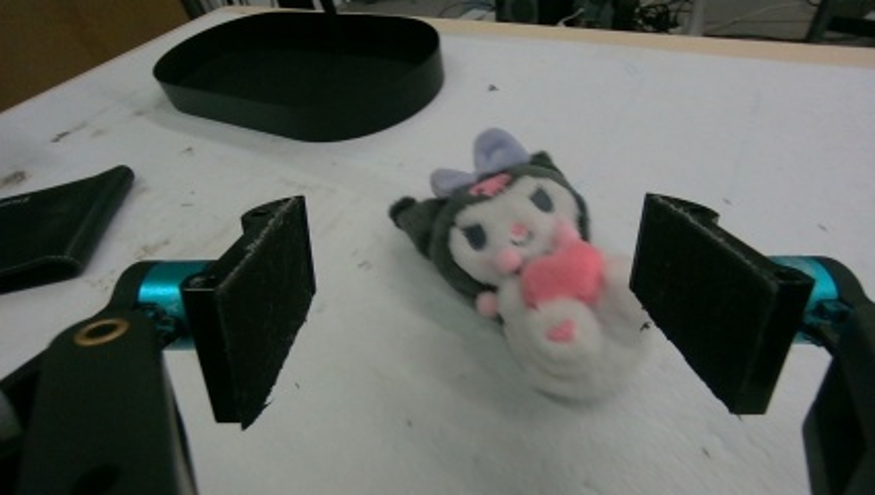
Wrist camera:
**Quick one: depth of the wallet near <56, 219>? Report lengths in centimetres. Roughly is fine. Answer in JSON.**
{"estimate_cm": 29}

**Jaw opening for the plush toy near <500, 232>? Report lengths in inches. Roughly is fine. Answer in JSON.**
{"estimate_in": 2}

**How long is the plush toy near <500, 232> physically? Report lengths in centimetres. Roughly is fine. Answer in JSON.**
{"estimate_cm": 11}

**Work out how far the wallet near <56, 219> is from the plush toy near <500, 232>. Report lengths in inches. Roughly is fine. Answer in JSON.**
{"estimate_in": 12}

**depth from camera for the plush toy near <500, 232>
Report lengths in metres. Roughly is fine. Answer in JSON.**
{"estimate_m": 0.17}

